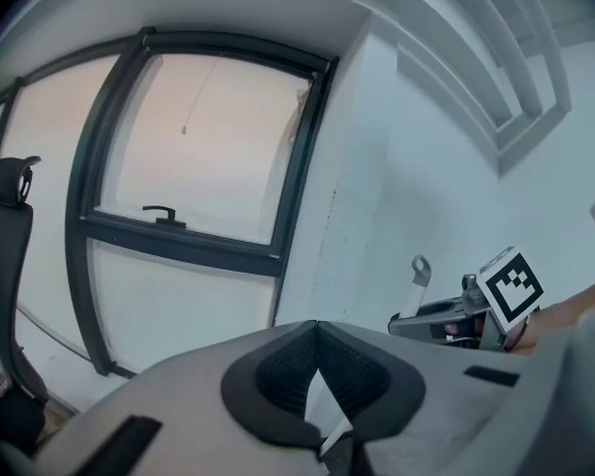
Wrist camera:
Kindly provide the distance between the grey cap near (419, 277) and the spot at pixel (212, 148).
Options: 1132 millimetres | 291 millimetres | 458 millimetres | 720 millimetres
720 millimetres
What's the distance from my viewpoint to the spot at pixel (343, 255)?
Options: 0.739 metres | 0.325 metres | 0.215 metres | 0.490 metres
0.325 metres
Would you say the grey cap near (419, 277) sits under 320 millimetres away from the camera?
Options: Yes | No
Yes
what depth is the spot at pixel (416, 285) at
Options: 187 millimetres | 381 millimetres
187 millimetres
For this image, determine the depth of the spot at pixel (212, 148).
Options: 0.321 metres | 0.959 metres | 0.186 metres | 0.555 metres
0.555 metres
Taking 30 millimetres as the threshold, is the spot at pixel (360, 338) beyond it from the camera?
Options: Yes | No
Yes
